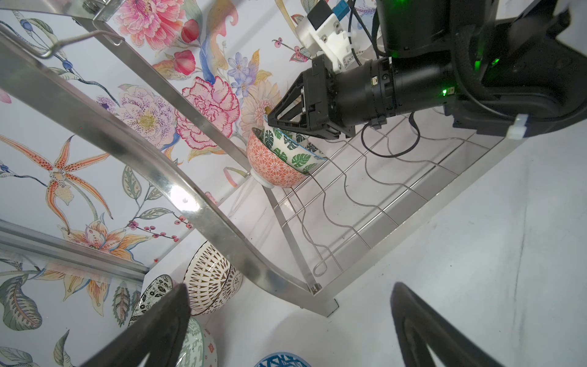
What distance lies between the orange-patterned bowl at pixel (x=270, y=168) and the tips of the gripper?
[A] 9.8 cm [B] 46.4 cm [C] 21.3 cm
C
How far forward is the brown lattice at pixel (x=209, y=279), measured from the fingertips along where the gripper points?
[A] 6.2 cm [B] 11.0 cm [C] 19.6 cm [D] 3.5 cm
C
How big is the sideways gap from the hand to the brown lattice at pixel (x=209, y=279), and which way?
[A] 14.3 cm right [B] 14.3 cm left
B
Euclidean distance, fingertips → the green-leaf bowl at pixel (x=287, y=150)?
[A] 6.0 cm [B] 11.3 cm [C] 40.5 cm [D] 21.4 cm
D
